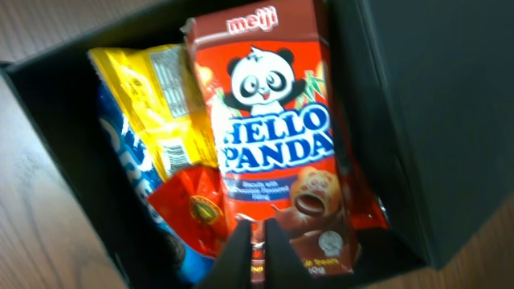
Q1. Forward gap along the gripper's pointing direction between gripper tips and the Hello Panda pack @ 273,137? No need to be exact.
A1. about 5 centimetres

